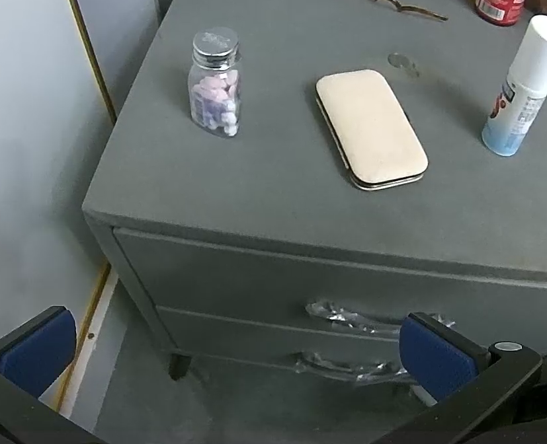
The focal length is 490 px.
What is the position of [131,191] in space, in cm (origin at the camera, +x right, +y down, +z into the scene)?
(-10.0, -2.2, 34.8)

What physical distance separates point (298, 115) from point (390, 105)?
0.072 metres

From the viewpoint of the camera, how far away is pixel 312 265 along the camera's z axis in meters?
0.350

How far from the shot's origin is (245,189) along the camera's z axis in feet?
1.145

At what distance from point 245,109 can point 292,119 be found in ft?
0.122

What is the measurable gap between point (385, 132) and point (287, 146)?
73mm

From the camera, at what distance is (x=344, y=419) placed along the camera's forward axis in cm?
75.7

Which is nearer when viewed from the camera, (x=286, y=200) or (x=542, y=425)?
(x=542, y=425)

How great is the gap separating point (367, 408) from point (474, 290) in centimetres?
49.7

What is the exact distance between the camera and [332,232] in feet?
1.092

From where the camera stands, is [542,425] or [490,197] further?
[490,197]

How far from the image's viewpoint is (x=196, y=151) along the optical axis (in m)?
0.365

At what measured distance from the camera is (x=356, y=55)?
418 millimetres

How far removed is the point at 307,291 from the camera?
15.45 inches

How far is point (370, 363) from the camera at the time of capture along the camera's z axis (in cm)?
54.2

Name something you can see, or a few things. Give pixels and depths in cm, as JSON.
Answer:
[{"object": "beige case", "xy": [370, 129], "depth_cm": 36.3}, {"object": "grey nightstand", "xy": [322, 218], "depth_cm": 33.8}, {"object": "pill bottle", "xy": [216, 92], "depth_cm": 34.0}, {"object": "white spray bottle", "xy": [524, 89], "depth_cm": 30.6}]

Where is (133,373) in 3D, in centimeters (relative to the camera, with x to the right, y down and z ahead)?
(-23.0, 25.3, 79.1)

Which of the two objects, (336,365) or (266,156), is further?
(336,365)
